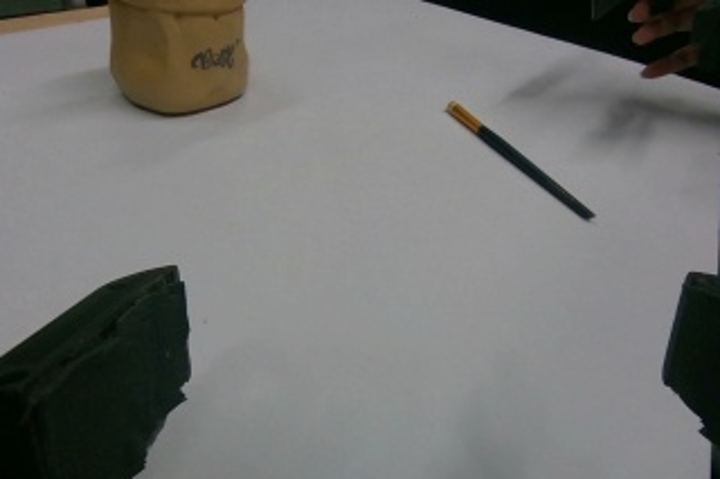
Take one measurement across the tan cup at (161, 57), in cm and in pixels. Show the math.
Actual size ≈ 8.0 cm
Endpoints: (111, 57), (246, 57)
Size in the image = 246 - 111 = 135 px
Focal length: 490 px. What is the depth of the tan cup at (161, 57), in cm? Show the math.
Depth = focal length · actual size / size in the image = 490 · 8.0 / 135 = 29.0 cm
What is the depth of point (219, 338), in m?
0.179
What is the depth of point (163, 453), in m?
0.144
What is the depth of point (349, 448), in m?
0.154
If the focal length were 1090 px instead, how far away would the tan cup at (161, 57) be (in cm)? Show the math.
Depth = focal length · actual size / size in the image = 1090 · 8.0 / 135 = 64.6 cm
